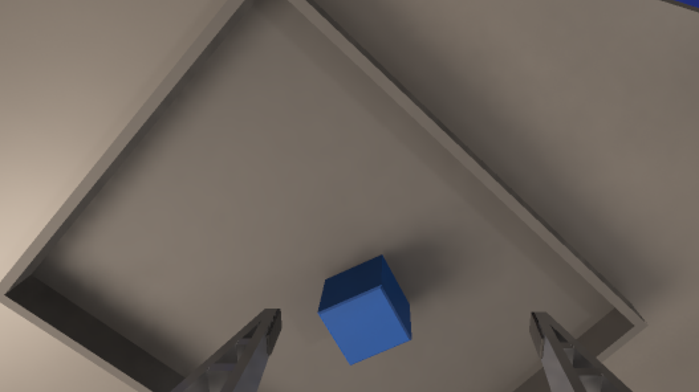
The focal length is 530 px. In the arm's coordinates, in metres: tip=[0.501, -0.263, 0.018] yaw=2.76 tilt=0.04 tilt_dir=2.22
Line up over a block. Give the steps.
Block: pixel (365, 310)
Going straight down, the gripper lands at: (400, 211)
Offset right in the image ~ -0.015 m
Offset up in the image ~ -0.034 m
Image right, in the arm's axes = (cos(yaw), sin(yaw)) = (cos(2.76), sin(2.76)) = (-0.928, 0.372)
Image up, in the arm's axes = (-sin(yaw), cos(yaw)) = (-0.372, -0.928)
Move = offset right * image right + offset up * image up = -0.015 * (-0.928, 0.372) + (-0.034) * (-0.372, -0.928) = (0.027, 0.026) m
Goal = tip + move = (0.501, -0.263) + (0.027, 0.026) = (0.528, -0.237) m
Distance to move = sqrt(0.027**2 + 0.026**2) = 0.037 m
Lined up before moving (within 0.02 m)? 0.037 >= 0.02, so no
